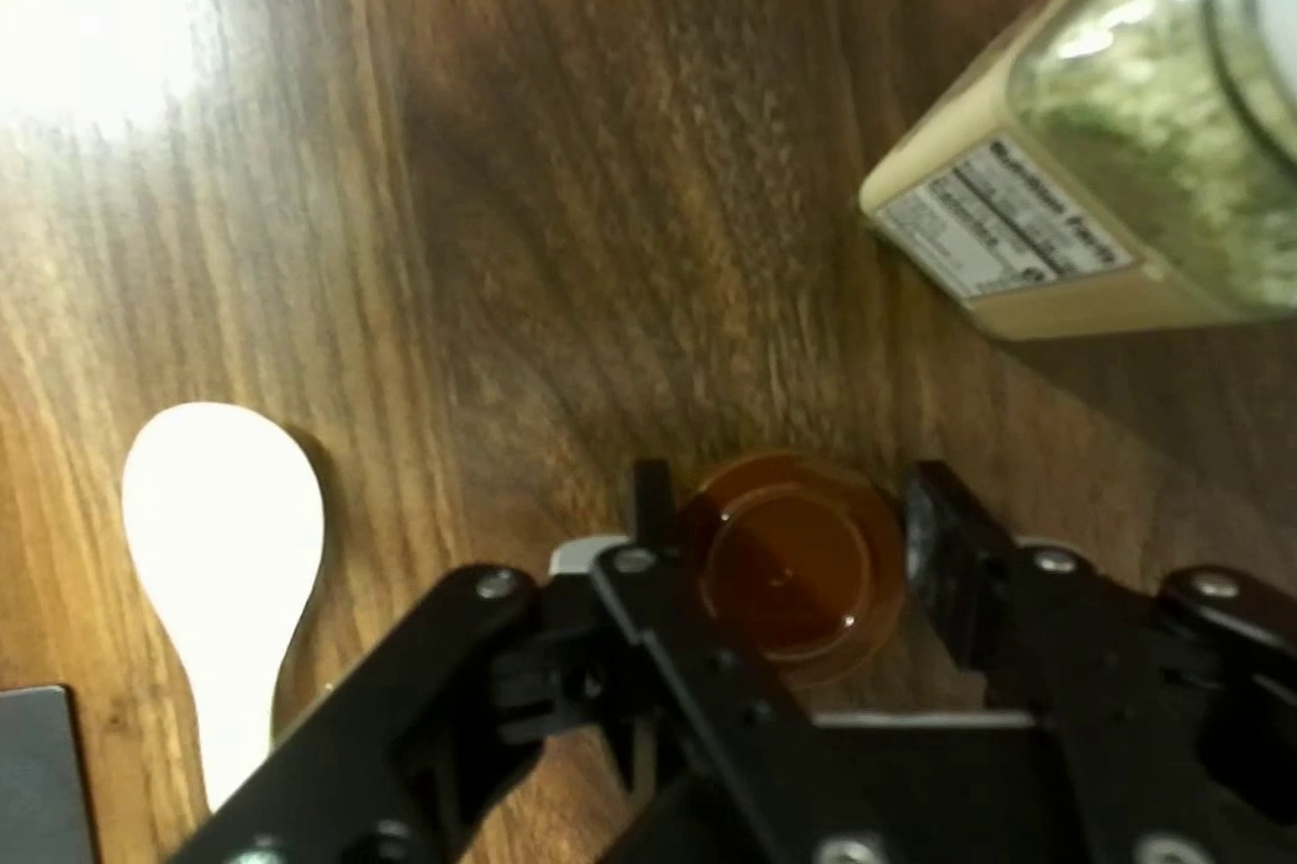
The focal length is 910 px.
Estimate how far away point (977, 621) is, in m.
0.137
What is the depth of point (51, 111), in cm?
17.5
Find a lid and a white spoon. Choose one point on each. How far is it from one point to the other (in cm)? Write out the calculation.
Lid: at (787, 520), depth ≈ 16.2 cm
White spoon: at (222, 501), depth ≈ 17.0 cm
Difference across the image ≈ 10.5 cm
Depth difference = 17.0 - 16.2 = 0.8 cm
Total distance = √(difference across the image² + depth difference²) = √(10.5² + 0.8²) = 10.5 cm
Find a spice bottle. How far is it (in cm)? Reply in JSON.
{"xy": [1143, 180], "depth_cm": 9.6}
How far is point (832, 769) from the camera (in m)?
0.078
